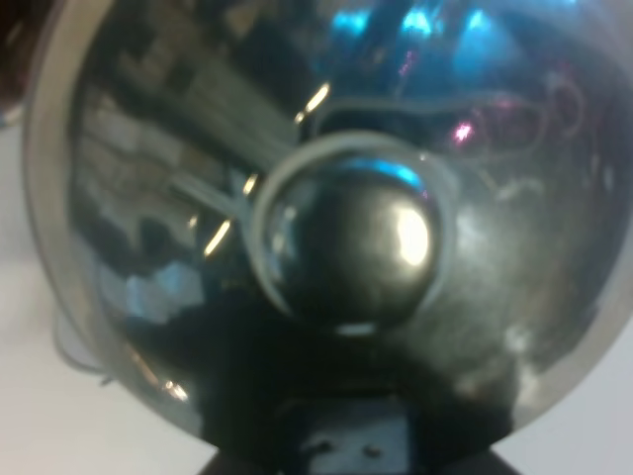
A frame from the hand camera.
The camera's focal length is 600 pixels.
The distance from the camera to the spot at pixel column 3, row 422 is 10.5 inches.
